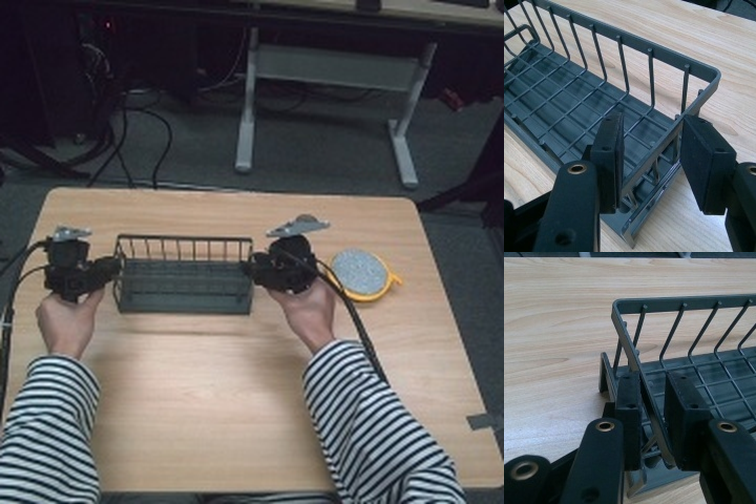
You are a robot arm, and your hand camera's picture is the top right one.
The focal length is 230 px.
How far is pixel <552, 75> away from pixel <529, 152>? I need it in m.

About 0.088 meters

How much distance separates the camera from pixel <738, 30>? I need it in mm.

About 294 millimeters

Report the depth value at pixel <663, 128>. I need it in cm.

About 19.4 centimeters

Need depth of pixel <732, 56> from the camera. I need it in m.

About 0.269 meters

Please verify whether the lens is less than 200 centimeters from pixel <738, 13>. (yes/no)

Yes

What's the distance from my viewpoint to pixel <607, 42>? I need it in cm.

About 31.8 centimeters

